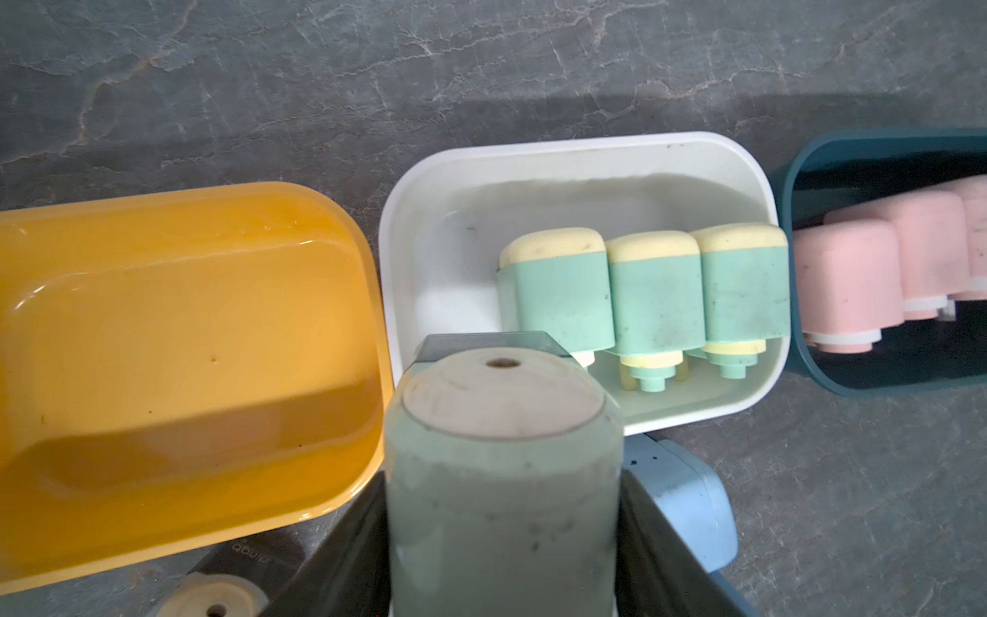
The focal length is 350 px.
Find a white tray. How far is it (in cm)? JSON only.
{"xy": [673, 181], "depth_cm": 25.1}
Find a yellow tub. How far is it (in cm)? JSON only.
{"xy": [197, 369], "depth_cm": 22.7}
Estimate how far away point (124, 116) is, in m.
0.228
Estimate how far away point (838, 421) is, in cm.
29.5
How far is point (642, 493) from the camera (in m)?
0.077
